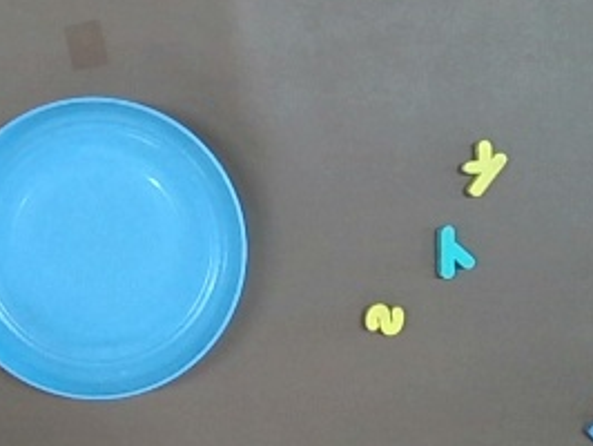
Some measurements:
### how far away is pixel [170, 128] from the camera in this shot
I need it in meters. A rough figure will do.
0.55

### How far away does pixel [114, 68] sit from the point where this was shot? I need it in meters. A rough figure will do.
0.56

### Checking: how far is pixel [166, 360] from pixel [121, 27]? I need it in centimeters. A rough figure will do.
22

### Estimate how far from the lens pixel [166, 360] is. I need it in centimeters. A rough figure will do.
57

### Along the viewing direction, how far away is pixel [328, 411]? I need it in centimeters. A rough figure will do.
60

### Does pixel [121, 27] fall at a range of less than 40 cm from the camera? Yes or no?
No

